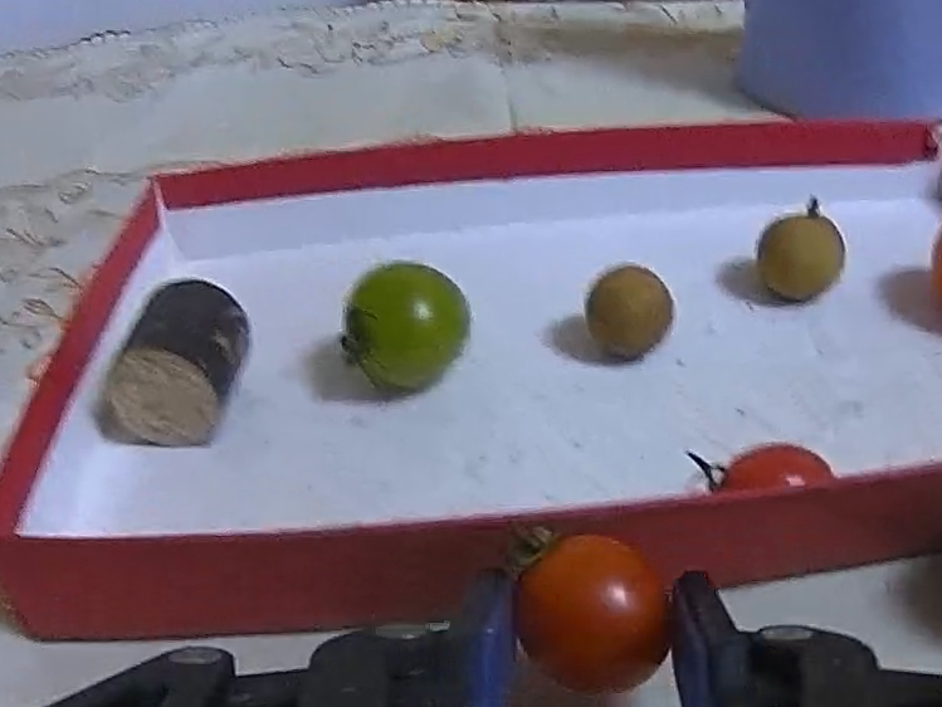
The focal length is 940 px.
Operator: Picture a shutter sliding up over the image from the bottom. Which gets covered first: the red cherry tomato at (592, 598) or the green tomato at (404, 313)?
Robot: the red cherry tomato
Operator: If you read the image row by row starting at the bottom edge, which of the red cherry tomato at (592, 598) or the green tomato at (404, 313) comes up first?
Robot: the red cherry tomato
Operator: In a mirror-image copy of this photo, is the green tomato at (404, 313) to the right or left of the red cherry tomato at (592, 598)?
Robot: right
Operator: Sweeping a sheet leftward across the whole view, which ends up covered first: the red cherry tomato at (592, 598) or the green tomato at (404, 313)?
Robot: the red cherry tomato
Operator: At a constant speed, which of the green tomato at (404, 313) or the red cherry tomato at (592, 598) would the camera reach later if heading straight for it?
Robot: the green tomato
